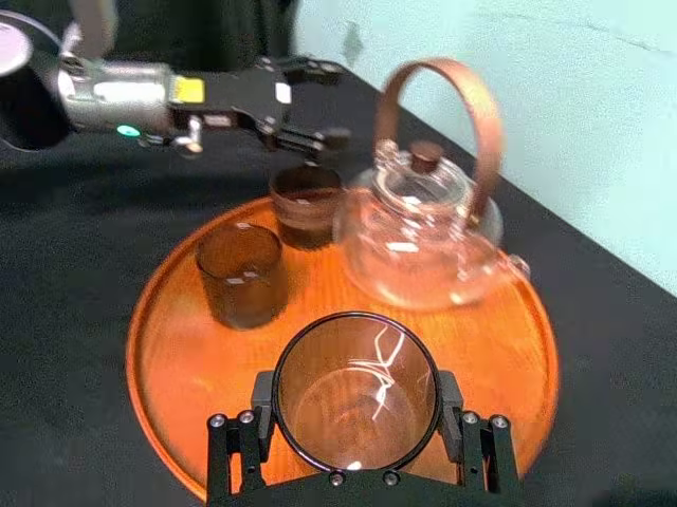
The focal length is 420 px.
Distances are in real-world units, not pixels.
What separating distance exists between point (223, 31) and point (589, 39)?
78.4 centimetres

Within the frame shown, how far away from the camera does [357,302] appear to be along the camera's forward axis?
14.29 inches

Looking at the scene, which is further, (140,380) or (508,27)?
(508,27)

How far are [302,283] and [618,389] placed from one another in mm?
263

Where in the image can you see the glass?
(354,387)

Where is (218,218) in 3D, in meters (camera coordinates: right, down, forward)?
(-0.133, -0.046, 0.452)

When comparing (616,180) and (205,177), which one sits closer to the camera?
(616,180)

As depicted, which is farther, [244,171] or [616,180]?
[244,171]

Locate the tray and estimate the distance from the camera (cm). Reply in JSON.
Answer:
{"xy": [170, 350], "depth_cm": 32.1}

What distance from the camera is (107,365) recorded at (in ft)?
1.031

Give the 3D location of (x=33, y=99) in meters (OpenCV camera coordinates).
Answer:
(-0.231, -0.121, 0.310)

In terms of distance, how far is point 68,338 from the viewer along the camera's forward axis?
33.1cm

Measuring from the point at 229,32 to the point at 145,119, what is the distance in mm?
715

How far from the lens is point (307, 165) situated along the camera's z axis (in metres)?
0.419

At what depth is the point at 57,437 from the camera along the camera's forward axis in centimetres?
27.3

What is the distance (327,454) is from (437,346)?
6.69 inches

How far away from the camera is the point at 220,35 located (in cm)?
92.0

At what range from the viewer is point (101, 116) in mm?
325

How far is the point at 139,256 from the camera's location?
15.92 inches
